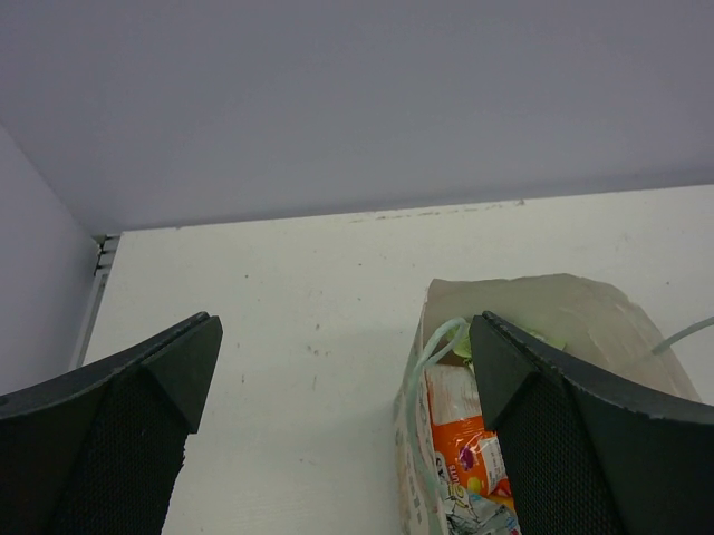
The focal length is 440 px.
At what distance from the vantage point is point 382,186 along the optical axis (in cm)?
67.9

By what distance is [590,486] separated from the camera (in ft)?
0.247

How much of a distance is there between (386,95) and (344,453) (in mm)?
439

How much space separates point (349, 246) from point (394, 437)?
0.289m

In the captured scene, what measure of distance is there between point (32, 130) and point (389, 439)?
58.3 cm

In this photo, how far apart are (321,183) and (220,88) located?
197 mm

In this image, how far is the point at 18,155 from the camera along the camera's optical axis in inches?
21.91

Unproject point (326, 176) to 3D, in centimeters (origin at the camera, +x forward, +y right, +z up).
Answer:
(65.3, -5.7, 14.2)

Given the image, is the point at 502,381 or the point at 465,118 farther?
the point at 465,118

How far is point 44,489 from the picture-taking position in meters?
0.068

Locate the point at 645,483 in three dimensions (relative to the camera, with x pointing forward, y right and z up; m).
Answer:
(0.062, 0.040, -0.030)

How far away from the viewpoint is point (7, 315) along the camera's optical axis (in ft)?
1.673

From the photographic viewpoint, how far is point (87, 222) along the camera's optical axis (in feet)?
2.208

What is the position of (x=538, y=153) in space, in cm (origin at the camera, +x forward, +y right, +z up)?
(65.7, 26.4, 17.9)

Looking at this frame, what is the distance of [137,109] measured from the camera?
534mm

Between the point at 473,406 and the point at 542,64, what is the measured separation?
17.20 inches

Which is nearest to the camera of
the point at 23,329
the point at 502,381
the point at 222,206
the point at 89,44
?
the point at 502,381

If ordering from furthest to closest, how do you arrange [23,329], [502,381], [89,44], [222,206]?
[222,206] > [23,329] > [89,44] > [502,381]

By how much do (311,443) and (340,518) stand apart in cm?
8.5

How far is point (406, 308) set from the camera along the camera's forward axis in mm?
600

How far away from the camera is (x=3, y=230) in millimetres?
518

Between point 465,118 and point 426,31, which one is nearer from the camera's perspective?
point 426,31

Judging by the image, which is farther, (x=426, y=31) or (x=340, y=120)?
(x=340, y=120)
